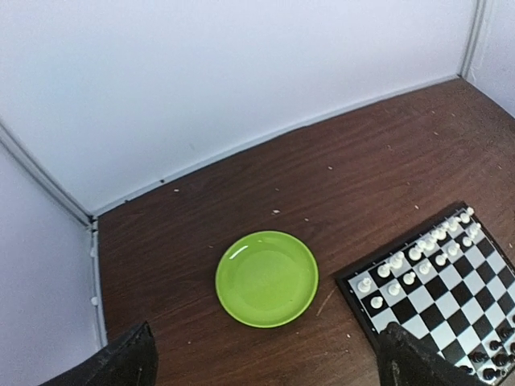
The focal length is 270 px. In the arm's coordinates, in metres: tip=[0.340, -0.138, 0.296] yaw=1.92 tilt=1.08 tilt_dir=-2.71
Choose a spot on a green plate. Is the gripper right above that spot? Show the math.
Green plate: pixel (267, 273)
Spot straight below the gripper: (298, 367)
Offset right in the picture: about -0.042 m
Offset up in the picture: about 0.141 m
Picture right, in the arm's axes = (cos(yaw), sin(yaw)) = (cos(1.92), sin(1.92)) = (-0.342, 0.940)
Picture up, in the arm's axes = (-sin(yaw), cos(yaw)) = (-0.940, -0.342)
Move = offset right * picture right + offset up * picture up = -0.042 * (-0.342, 0.940) + 0.141 * (-0.940, -0.342) = (-0.118, -0.088) m
New position = tip + move = (0.340, -0.138) + (-0.118, -0.088) = (0.222, -0.226) m
Length of the move = sqrt((-0.118)^2 + (-0.088)^2) = 0.147 m
Lined up (within 0.02 m)? 0.147 >= 0.02, so no
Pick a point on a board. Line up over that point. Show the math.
Board: pixel (456, 307)
Spot straight below the gripper: (298, 367)
Offset right in the picture: about 0.236 m
Offset up in the picture: about 0.049 m
Picture right, in the arm's axes = (cos(yaw), sin(yaw)) = (cos(1.92), sin(1.92)) = (-0.342, 0.940)
Picture up, in the arm's axes = (-sin(yaw), cos(yaw)) = (-0.940, -0.342)
Move = offset right * picture right + offset up * picture up = 0.236 * (-0.342, 0.940) + 0.049 * (-0.940, -0.342) = (-0.127, 0.205) m
New position = tip + move = (0.340, -0.138) + (-0.127, 0.205) = (0.213, 0.067) m
Length of the move = sqrt((-0.127)^2 + 0.205^2) = 0.241 m
Lined up to begin with (within 0.02 m)? 0.241 >= 0.02, so no
